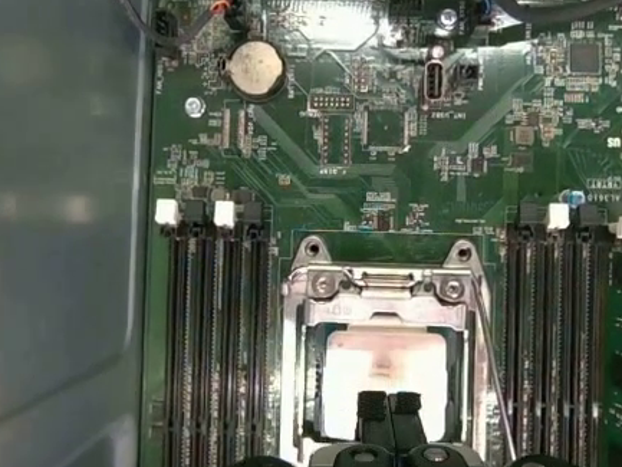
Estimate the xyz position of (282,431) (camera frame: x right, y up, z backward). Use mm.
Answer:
(-10, -72, -215)

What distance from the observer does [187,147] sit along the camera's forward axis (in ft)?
0.714

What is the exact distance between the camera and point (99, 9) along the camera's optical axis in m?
0.178

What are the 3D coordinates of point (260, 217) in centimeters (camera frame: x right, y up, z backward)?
(-1.7, 0.6, -20.1)

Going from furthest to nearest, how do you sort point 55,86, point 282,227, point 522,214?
point 282,227, point 522,214, point 55,86

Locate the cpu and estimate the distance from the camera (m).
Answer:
(382, 367), 0.204 m

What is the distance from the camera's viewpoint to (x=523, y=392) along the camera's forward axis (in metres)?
0.205

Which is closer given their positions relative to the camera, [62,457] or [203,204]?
[62,457]

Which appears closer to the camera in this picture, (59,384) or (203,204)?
(59,384)

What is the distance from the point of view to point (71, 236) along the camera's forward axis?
0.171 metres

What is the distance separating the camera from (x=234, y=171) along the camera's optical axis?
216mm

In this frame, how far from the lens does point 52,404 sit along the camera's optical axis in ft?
0.546

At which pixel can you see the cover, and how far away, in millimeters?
[382,289], 206 millimeters

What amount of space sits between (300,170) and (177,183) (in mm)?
47

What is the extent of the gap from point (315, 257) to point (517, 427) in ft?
0.315

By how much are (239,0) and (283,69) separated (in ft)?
0.094

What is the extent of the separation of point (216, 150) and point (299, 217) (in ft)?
0.133

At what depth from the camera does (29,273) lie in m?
0.152

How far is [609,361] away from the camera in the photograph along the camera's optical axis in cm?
19.2
